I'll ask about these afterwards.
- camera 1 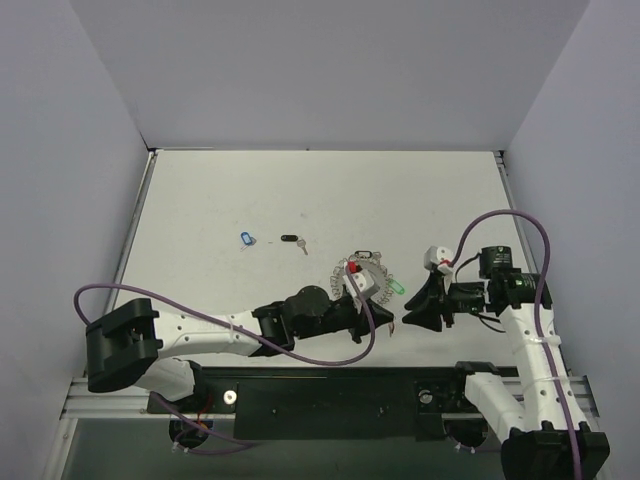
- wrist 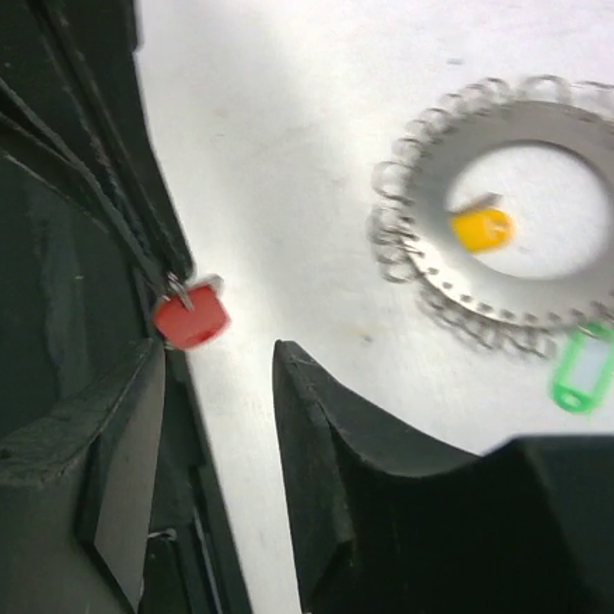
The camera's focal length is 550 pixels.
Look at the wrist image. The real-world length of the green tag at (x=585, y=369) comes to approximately 5 cm.
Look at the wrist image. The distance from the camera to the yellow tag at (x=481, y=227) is 31 cm.
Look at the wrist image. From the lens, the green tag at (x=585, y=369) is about 28 cm away.
